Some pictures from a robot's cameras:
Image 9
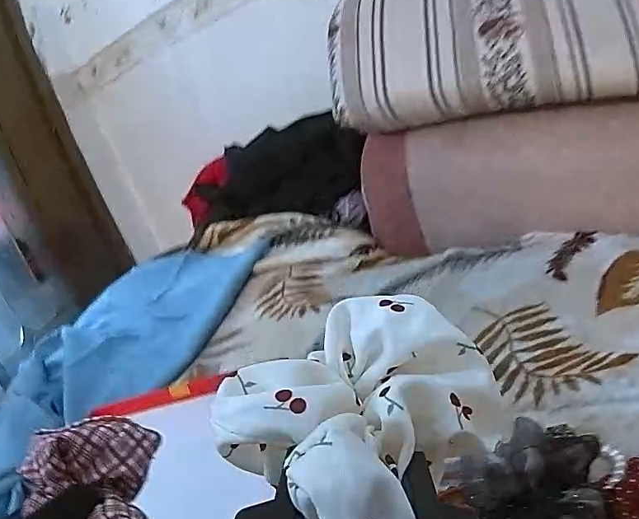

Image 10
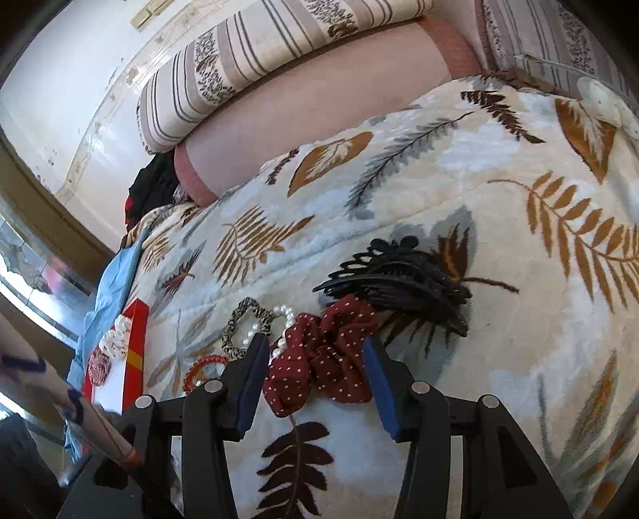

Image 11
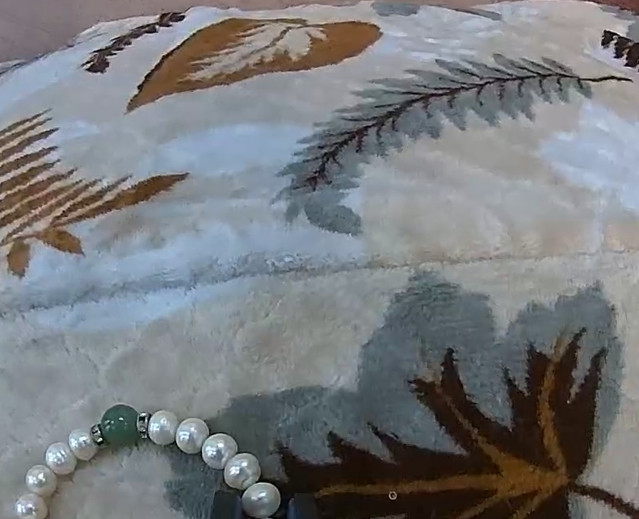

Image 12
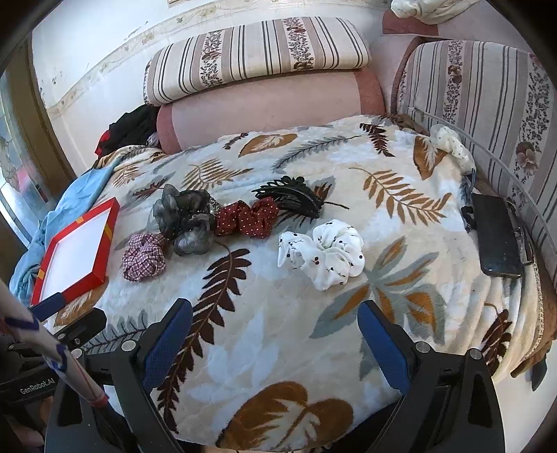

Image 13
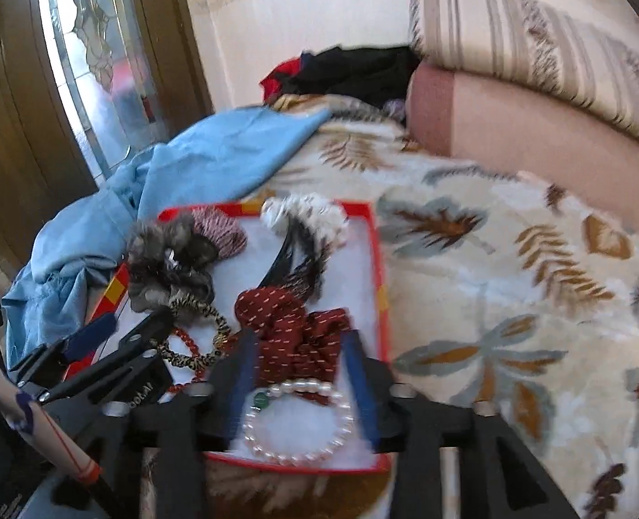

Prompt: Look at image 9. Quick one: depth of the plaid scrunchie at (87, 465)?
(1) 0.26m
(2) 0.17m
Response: (2) 0.17m

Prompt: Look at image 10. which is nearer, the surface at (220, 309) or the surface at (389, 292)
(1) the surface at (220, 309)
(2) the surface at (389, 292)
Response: (2) the surface at (389, 292)

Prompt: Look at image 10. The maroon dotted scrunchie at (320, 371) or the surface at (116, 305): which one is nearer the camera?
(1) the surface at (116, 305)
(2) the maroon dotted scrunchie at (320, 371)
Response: (2) the maroon dotted scrunchie at (320, 371)

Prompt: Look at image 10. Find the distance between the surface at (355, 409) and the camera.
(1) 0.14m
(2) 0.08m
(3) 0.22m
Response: (1) 0.14m

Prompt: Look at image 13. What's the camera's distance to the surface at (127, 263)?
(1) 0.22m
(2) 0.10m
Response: (1) 0.22m

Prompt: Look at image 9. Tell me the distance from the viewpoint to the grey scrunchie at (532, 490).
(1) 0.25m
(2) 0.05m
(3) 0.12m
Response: (1) 0.25m

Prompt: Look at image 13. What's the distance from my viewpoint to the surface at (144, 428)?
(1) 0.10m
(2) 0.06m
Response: (2) 0.06m

